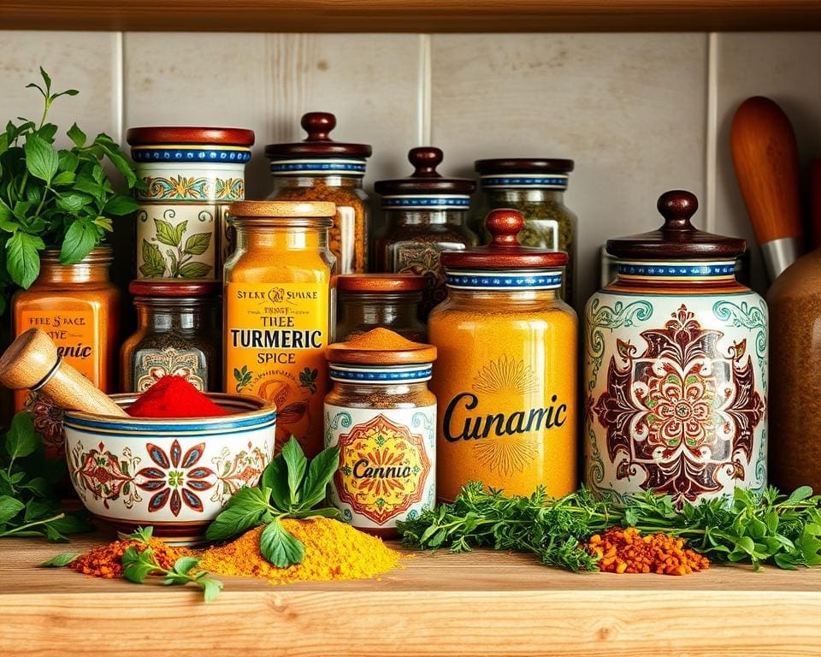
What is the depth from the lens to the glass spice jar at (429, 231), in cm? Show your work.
Edges: (424, 147), (424, 322)
Physical size parallel to the image plane ≈ 18.5 cm
Size in pixels = 322 - 147 = 175 px
Focal length ≈ 1030 px
Depth = focal length × physical size / size in pixels = 1030 × 18.5 / 175 = 108.9 cm
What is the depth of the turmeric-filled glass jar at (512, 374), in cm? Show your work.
Edges: (497, 209), (512, 495)
Physical size parallel to the image plane ≈ 26.4 cm
Size in pixels = √((512 - 497)² + (495 - 209)²) = 286 px
Depth = focal length × physical size / size in pixels = 1030 × 26.4 / 286 = 95.1 cm
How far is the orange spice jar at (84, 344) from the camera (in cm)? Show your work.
Edges: (54, 250), (54, 456)
Physical size parallel to the image plane ≈ 20.3 cm
Size in pixels = 456 - 250 = 206 px
Depth = focal length × physical size / size in pixels = 1030 × 20.3 / 206 = 101.5 cm
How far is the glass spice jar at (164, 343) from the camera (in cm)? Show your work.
Edges: (139, 280), (139, 393)
Physical size parallel to the image plane ≈ 11.0 cm
Size in pixels = 393 - 280 = 113 px
Depth = focal length × physical size / size in pixels = 1030 × 11.0 / 113 = 100.3 cm
